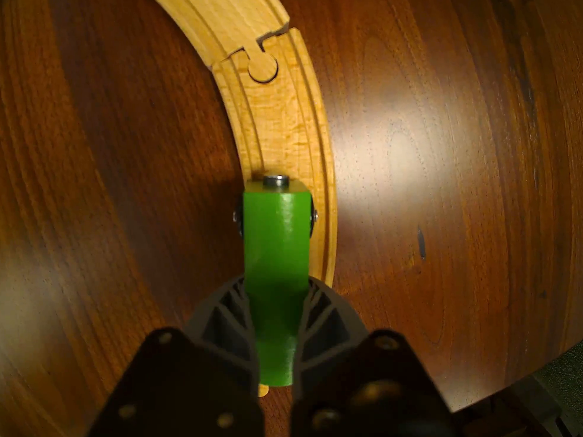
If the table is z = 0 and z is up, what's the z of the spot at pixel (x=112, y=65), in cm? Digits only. 0.0
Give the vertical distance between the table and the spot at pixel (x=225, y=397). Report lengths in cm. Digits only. 8.8
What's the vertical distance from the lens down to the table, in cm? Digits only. 13.5
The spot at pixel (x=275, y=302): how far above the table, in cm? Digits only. 4.2
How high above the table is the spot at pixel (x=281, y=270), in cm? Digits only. 4.3
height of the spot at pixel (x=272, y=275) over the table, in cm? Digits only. 4.2
